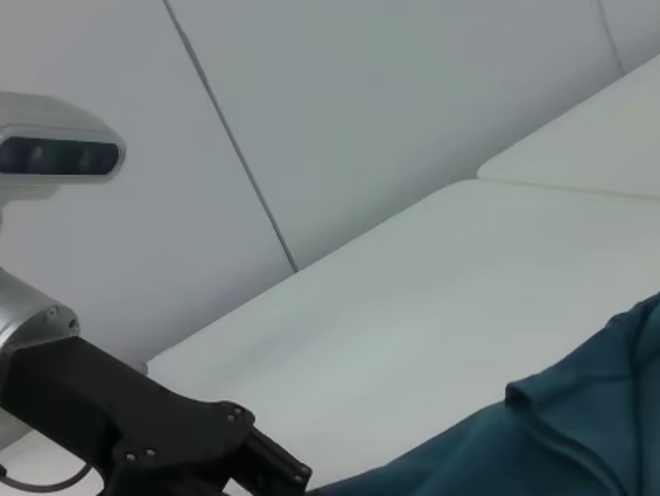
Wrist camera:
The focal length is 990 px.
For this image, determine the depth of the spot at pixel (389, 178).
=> 0.900 meters
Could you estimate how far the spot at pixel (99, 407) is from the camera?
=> 0.427 meters
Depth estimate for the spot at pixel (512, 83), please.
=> 0.929 meters
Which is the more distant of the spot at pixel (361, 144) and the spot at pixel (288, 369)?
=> the spot at pixel (361, 144)
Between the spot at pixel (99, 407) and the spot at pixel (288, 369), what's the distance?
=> 0.267 meters
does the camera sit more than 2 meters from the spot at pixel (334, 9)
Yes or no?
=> no
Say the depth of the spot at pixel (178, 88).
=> 0.802 meters
